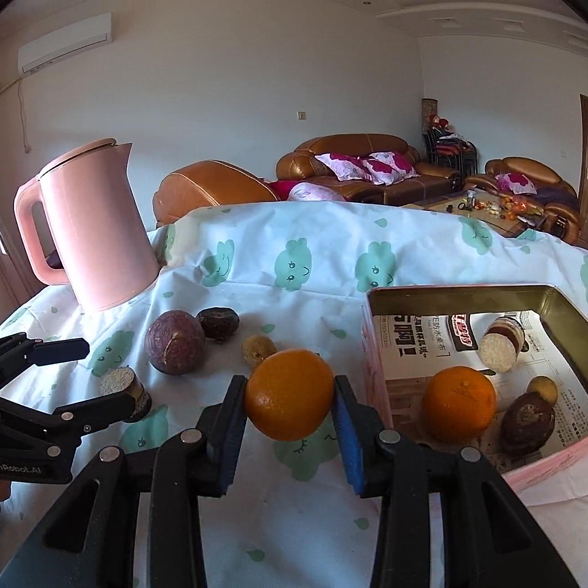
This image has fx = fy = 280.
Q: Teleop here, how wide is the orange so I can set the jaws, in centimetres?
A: ~3.5 centimetres.
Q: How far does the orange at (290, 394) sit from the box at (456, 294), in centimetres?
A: ~16.9 centimetres.
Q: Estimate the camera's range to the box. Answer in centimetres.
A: ~19.4 centimetres.
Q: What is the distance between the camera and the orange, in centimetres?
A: ~10.3 centimetres.
